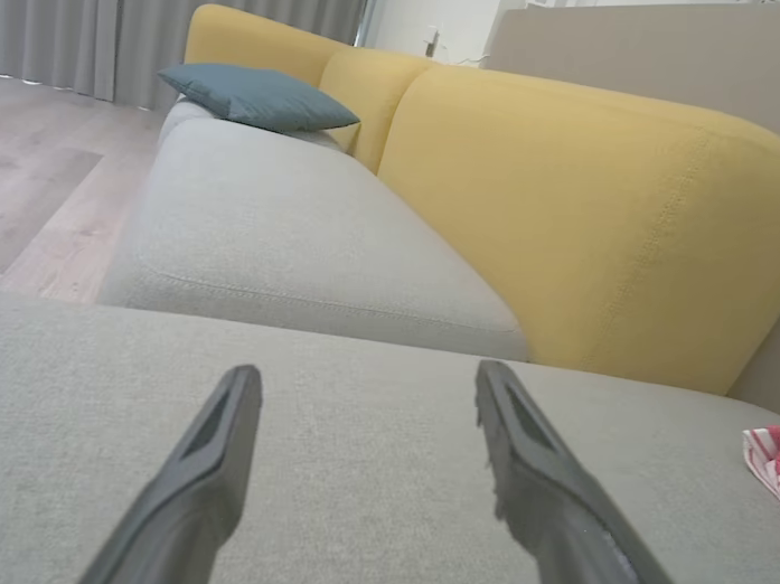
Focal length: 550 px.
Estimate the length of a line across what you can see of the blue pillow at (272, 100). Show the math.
Actual span ≈ 65.8 cm
Opposite edges: (159, 74), (358, 120)
Span in the image = √((358 - 159)² + (120 - 74)²) = 204 px
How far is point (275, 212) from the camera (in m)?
0.802
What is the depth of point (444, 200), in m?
1.188
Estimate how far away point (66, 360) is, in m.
0.347
